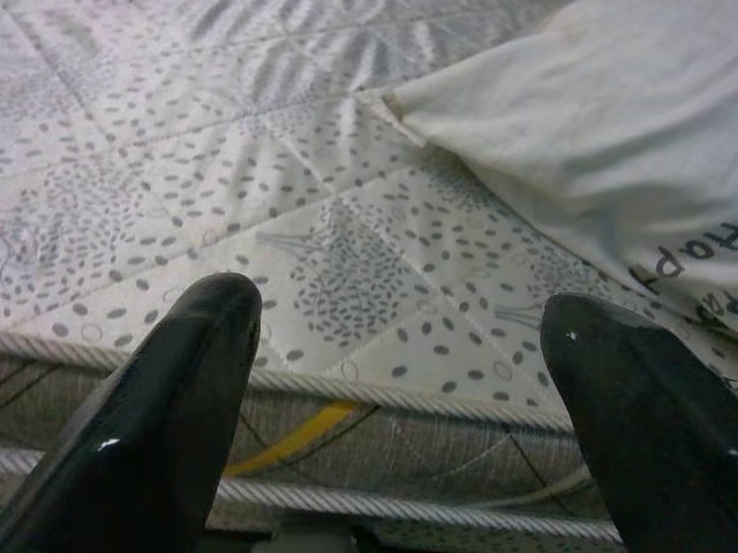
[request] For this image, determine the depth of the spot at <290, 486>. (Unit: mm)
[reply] Its depth is about 251 mm.
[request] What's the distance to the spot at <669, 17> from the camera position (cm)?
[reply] I'd say 28.5 cm.
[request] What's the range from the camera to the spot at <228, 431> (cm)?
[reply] Around 8.6 cm.
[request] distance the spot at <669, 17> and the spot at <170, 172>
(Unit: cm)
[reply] Somewhere around 32.5 cm.
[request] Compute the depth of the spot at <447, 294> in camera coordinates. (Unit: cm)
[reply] Around 28.4 cm.
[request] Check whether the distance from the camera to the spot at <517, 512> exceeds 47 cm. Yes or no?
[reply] No
